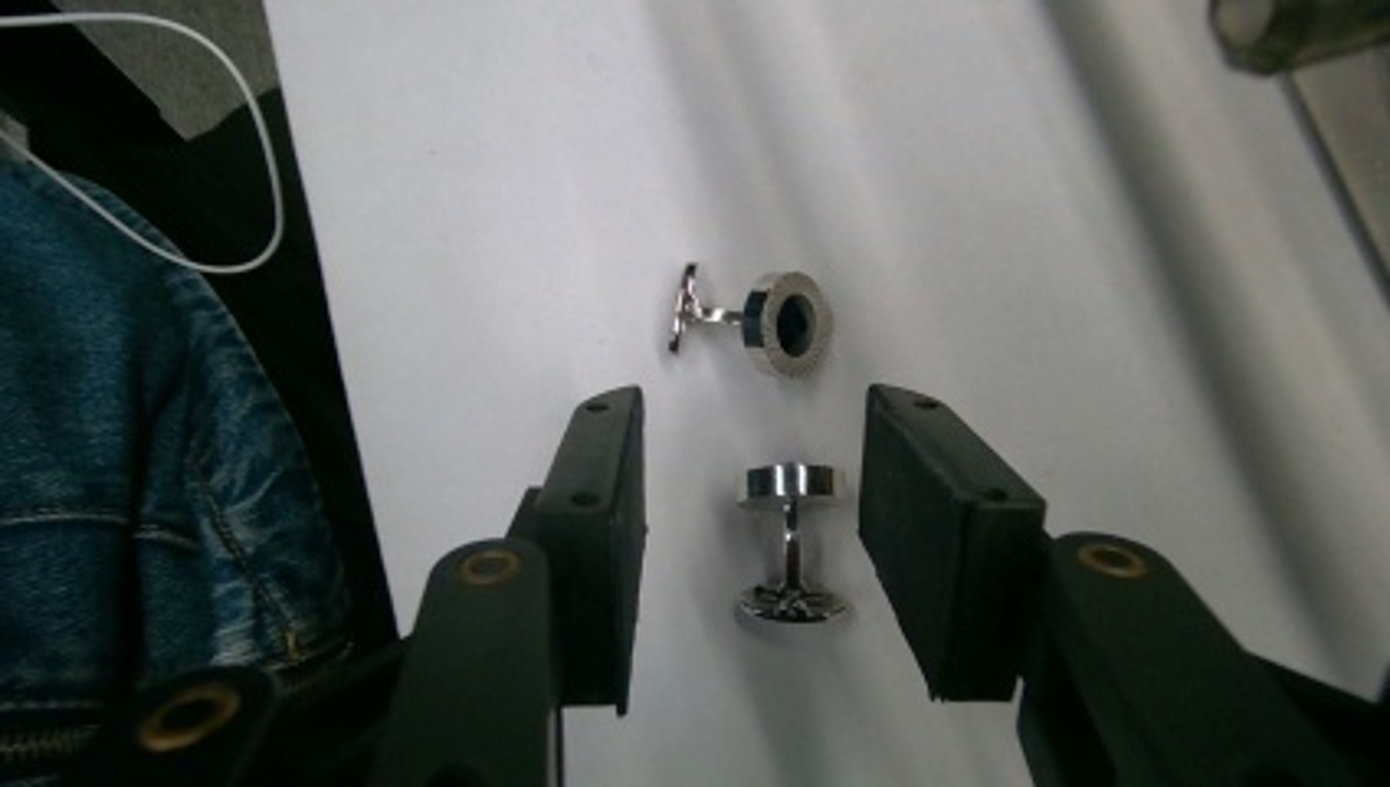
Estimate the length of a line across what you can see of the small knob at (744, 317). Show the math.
True size: about 2.8 cm
Edge pixels: (678, 308), (830, 329)
Size in the image = sqrt((830 - 678)^2 + (329 - 308)^2) = 153 px
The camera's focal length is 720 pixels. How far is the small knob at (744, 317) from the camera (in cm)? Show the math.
Distance = focal length * true size / size in the image = 720 * 2.8 / 153 = 13.2 cm
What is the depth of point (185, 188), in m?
0.270
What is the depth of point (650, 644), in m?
0.127
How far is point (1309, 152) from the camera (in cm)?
12.7
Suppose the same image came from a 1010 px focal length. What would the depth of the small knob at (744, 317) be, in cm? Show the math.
Distance = focal length * true size / size in the image = 1010 * 2.8 / 153 = 18.5 cm
